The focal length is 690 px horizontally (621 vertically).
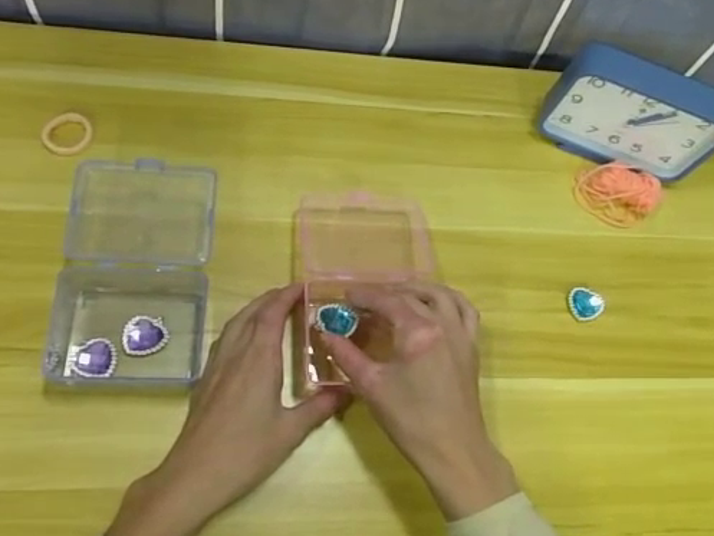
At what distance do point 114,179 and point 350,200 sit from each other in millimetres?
192

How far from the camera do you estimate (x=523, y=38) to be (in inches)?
25.73

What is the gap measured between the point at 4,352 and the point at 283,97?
320mm

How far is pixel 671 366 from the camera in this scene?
581 mm

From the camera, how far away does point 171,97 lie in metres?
0.59

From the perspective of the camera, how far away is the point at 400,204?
571mm

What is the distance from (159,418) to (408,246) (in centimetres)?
23.9

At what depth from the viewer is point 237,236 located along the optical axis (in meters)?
0.55

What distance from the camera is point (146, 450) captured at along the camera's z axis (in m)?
0.47

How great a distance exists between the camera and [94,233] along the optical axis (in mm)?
540

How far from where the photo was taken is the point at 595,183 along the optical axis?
0.61 m

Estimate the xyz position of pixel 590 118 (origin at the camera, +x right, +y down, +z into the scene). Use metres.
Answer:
(0.210, -0.149, 0.610)

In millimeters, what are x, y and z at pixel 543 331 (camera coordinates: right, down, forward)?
(152, 57, 567)

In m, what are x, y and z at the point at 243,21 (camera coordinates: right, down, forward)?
(-0.101, -0.243, 0.596)

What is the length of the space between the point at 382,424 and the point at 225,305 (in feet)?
0.56

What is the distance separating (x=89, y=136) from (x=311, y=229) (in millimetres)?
198

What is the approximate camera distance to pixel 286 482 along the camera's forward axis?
0.49 m
